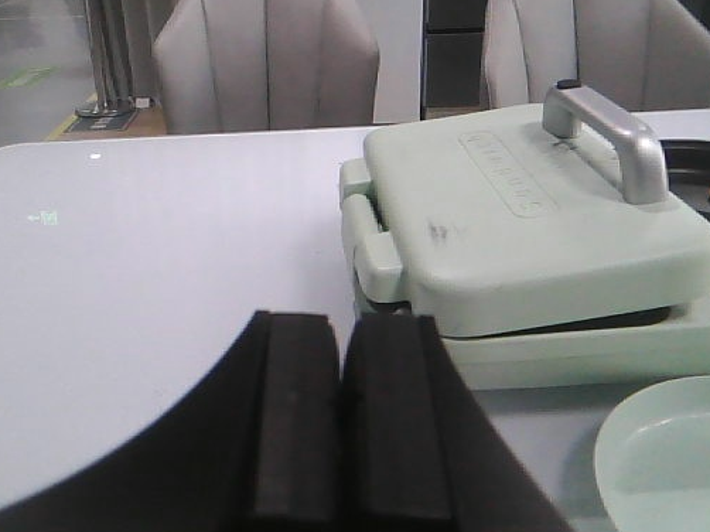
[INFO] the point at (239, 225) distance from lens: 654 millimetres
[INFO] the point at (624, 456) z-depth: 368 millimetres
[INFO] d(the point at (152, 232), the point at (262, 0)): 1135 millimetres
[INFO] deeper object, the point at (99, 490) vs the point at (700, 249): the point at (700, 249)
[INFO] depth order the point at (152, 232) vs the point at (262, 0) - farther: the point at (262, 0)
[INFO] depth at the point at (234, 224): 655 millimetres
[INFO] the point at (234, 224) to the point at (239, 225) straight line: 6 millimetres
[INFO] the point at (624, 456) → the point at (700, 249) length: 113 millimetres
